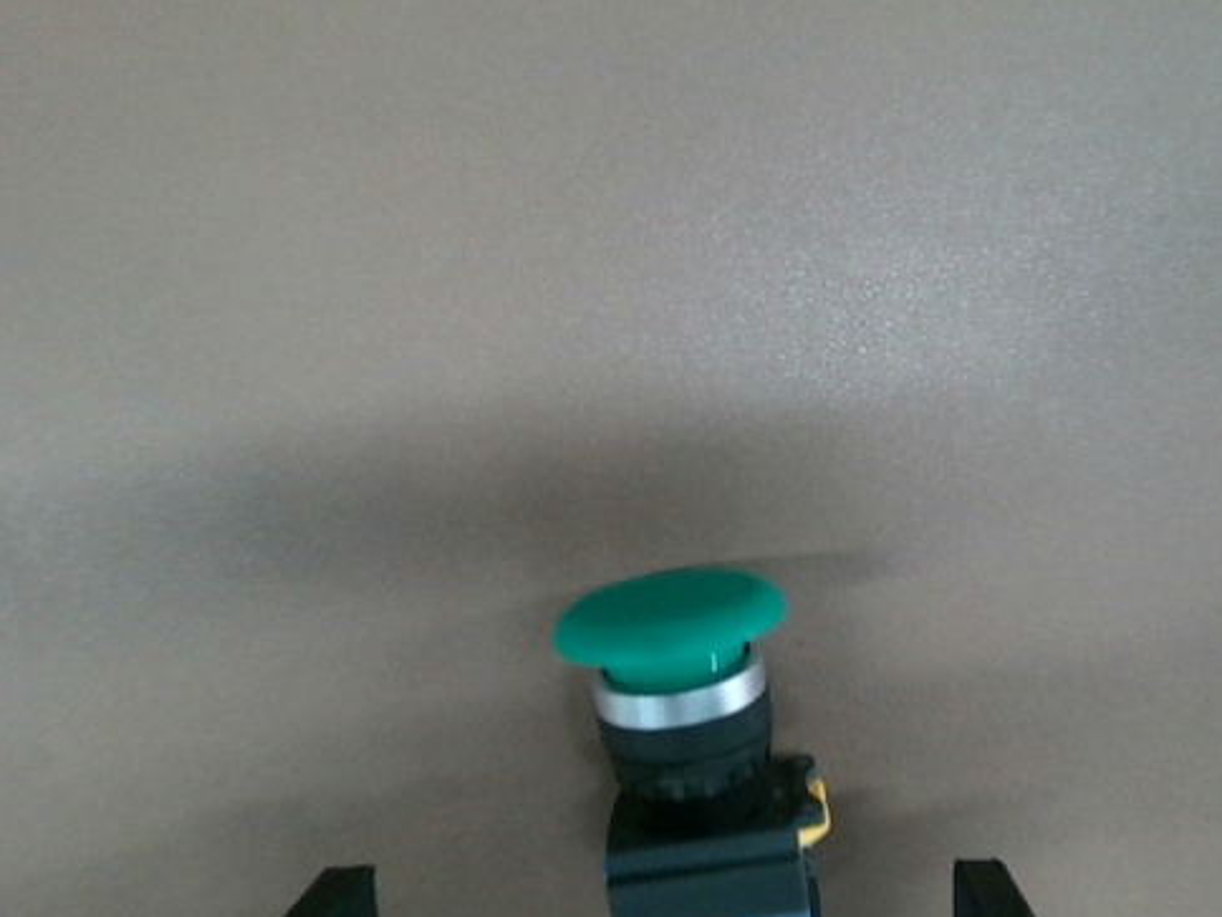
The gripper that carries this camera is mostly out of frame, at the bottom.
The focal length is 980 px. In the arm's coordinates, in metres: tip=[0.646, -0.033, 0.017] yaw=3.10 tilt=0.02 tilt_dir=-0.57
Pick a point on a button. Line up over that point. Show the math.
Button: at (688, 786)
Going straight down, the gripper lands at: (666, 880)
Error right in the picture ≈ 0.003 m
Error up in the picture ≈ 0.014 m
Picture right, in the arm's axes = (cos(yaw), sin(yaw)) = (cos(3.10), sin(3.10)) = (-0.999, 0.042)
Picture up, in the arm's axes = (-sin(yaw), cos(yaw)) = (-0.042, -0.999)
Move = error right × picture right + error up × picture up = 0.003 × (-0.999, 0.042) + 0.014 × (-0.042, -0.999) = (-0.004, -0.014) m
New position = tip + move = (0.646, -0.033) + (-0.004, -0.014) = (0.642, -0.047) m
Length of the move = √((-0.004)² + (-0.014)²) = 0.015 m
Lined up to begin with (within 0.02 m)? 0.015 < 0.02, so yes
